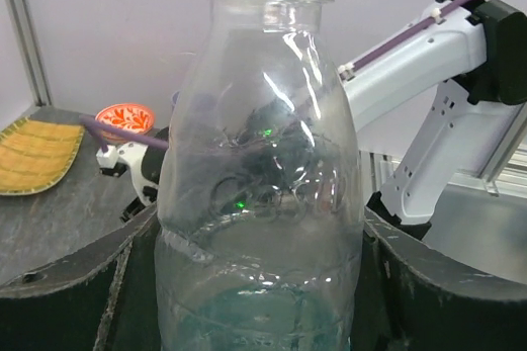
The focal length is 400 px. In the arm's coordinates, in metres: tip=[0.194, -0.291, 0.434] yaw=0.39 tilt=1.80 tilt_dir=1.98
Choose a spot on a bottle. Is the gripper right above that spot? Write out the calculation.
Bottle: pixel (262, 203)
Where the gripper would land: below the image
Gap right in the image ≈ -0.002 m
Gap up in the image ≈ -0.046 m (measured in the arm's xy plane; from this camera angle, the point appears above the landing spot)
Image right, in the arm's axes = (cos(yaw), sin(yaw)) = (cos(0.39), sin(0.39)) = (0.925, 0.380)
Image up, in the arm's axes = (-sin(yaw), cos(yaw)) = (-0.380, 0.925)
Move = gap right · image right + gap up · image up = -0.002 · (0.925, 0.380) + (-0.046) · (-0.380, 0.925) = (0.016, -0.043) m
Target = tip + move = (0.194, -0.291) + (0.016, -0.043) = (0.210, -0.334) m
Distance to move = √(0.016² + (-0.043)²) = 0.046 m
Lined up (within 0.02 m)? 0.046 ≥ 0.02, so no
